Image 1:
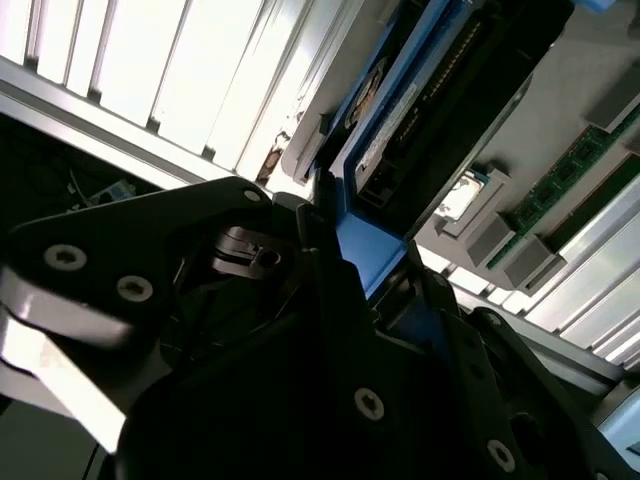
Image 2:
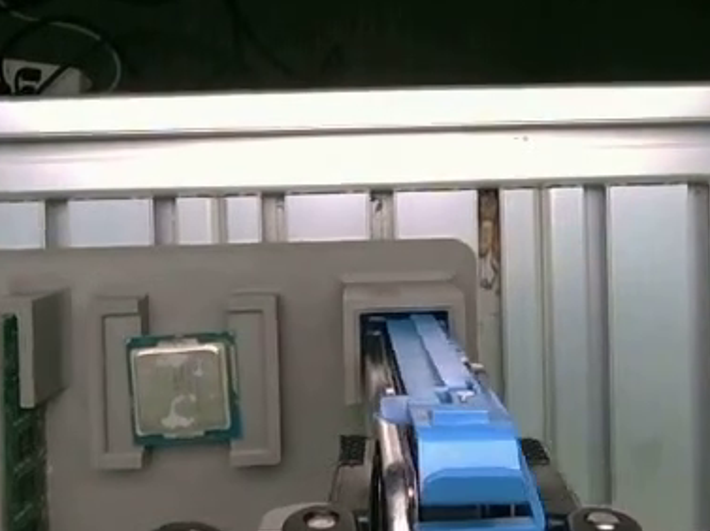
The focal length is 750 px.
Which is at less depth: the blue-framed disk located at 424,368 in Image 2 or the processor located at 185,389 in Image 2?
Pretty sure it's the blue-framed disk.

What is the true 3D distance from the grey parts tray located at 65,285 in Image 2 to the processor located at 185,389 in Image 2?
Around 5.7 cm, point to point.

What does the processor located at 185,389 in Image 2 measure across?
Around 3.6 cm across.

